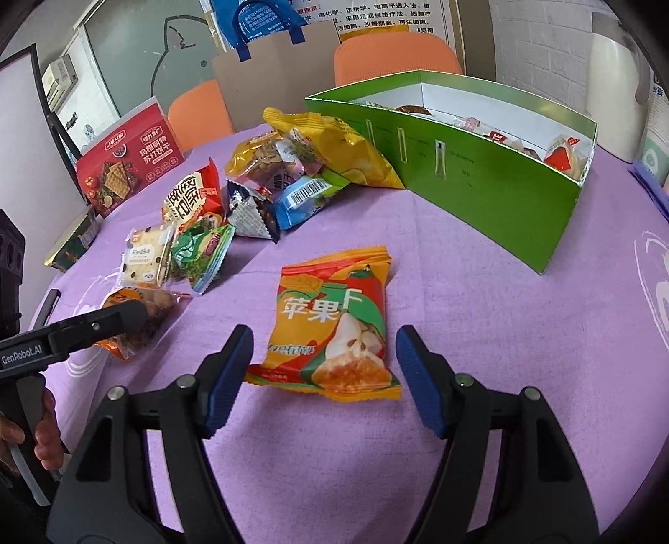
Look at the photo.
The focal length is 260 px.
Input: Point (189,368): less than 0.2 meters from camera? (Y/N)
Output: Y
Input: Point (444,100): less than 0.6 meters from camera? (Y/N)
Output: Y
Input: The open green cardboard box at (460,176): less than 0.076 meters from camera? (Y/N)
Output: N
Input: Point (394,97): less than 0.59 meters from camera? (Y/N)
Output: Y
